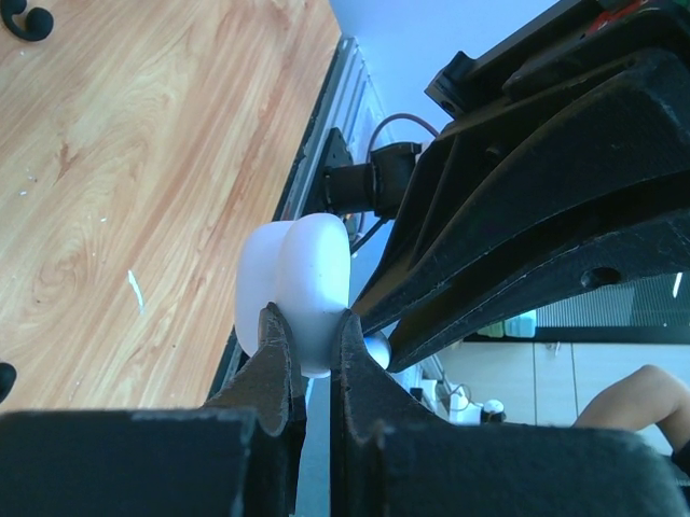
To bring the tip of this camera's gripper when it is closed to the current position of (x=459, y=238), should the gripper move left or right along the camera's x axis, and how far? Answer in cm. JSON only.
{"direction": "right", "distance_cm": 4.0}

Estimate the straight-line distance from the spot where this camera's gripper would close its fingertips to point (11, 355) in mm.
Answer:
203

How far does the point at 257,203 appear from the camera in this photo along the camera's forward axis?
1.564 feet

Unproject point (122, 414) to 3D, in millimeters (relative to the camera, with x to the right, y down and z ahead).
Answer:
(-17, 12, 34)

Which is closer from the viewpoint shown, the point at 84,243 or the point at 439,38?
the point at 84,243

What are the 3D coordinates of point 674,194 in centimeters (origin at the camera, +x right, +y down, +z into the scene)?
(7.1, -1.4, 10.4)

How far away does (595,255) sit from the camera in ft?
0.398

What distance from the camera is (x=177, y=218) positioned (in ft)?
1.216

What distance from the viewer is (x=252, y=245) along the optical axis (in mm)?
163

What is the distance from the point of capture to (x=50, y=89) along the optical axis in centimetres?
27.6

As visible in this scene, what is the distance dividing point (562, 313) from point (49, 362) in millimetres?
4272

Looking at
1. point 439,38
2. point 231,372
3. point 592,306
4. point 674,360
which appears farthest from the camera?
point 592,306

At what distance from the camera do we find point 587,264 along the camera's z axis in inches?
4.91

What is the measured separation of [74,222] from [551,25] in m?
0.280

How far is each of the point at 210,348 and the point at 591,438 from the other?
15.44 inches

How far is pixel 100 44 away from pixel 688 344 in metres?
4.348

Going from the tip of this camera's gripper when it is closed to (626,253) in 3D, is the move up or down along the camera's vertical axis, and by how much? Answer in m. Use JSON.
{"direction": "up", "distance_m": 0.020}

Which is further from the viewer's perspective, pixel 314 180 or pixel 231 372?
pixel 314 180

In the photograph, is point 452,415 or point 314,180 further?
point 452,415

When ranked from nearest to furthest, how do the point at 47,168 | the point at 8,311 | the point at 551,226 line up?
the point at 551,226
the point at 8,311
the point at 47,168

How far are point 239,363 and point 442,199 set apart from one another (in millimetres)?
334

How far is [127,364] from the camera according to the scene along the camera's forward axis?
0.316 meters

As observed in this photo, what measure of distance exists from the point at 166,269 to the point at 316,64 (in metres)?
0.398

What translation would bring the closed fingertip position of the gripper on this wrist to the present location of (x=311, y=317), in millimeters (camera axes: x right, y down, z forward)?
(-2, -2, -12)

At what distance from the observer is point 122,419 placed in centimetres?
3.3

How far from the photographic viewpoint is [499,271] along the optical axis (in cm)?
13.7

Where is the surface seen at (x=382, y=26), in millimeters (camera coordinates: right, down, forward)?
(59, -374, 754)
